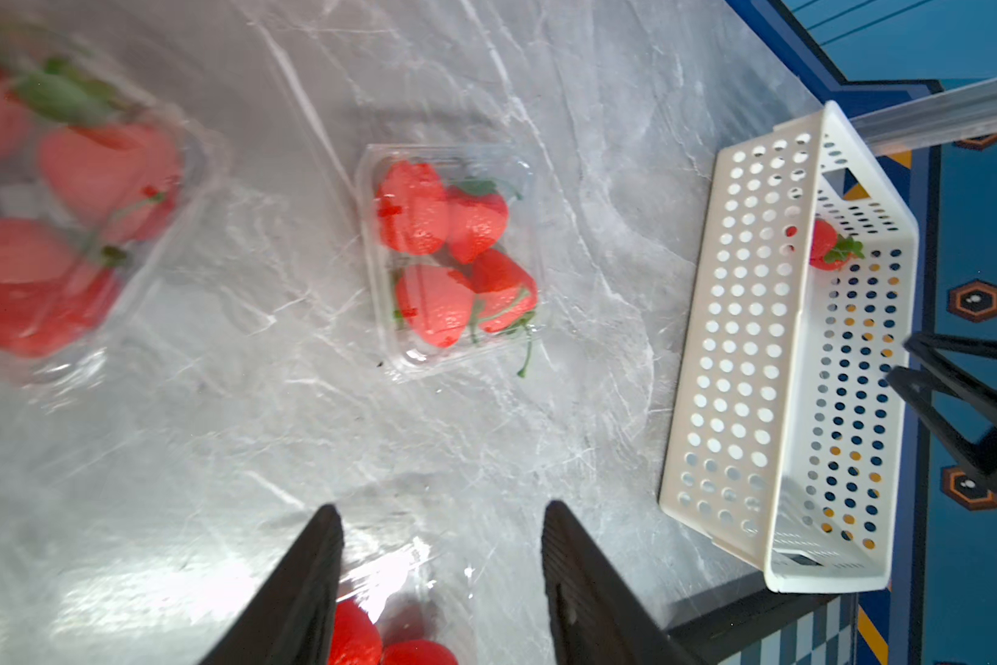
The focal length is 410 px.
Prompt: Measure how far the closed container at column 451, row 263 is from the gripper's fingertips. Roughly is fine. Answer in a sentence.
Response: The gap between the jaw tips and the closed container at column 451, row 263 is about 126 mm.

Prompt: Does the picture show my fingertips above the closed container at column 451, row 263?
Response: No.

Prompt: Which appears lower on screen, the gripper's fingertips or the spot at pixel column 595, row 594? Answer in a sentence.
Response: In the image, the spot at pixel column 595, row 594 appears lower than the gripper's fingertips.

